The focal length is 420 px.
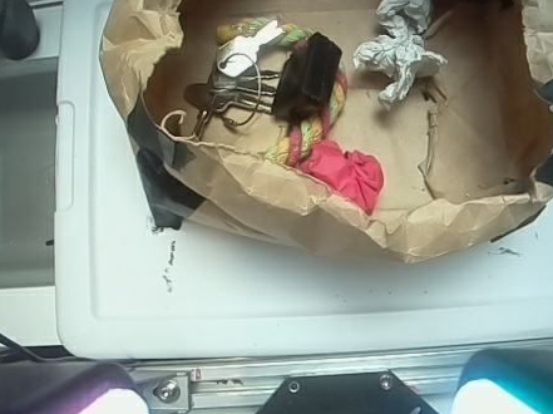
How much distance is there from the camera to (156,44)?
21.8cm

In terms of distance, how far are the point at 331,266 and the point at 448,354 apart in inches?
4.29

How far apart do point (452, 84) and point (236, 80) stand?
158mm

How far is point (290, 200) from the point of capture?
19.5 cm

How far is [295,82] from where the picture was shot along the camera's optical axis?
28.2 centimetres

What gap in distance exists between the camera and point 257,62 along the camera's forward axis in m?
0.30

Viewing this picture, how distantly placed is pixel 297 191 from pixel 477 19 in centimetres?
21.7

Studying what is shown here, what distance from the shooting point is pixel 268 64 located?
0.31 m

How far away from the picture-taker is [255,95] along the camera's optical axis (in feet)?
0.99

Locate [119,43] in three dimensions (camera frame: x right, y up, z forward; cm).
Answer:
(-8.3, 8.7, 22.3)

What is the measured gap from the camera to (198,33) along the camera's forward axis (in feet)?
1.05

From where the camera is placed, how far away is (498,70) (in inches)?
11.47

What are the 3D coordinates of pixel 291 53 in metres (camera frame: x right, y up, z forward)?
(0.011, 0.109, 0.299)

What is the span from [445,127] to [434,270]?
10.5 cm
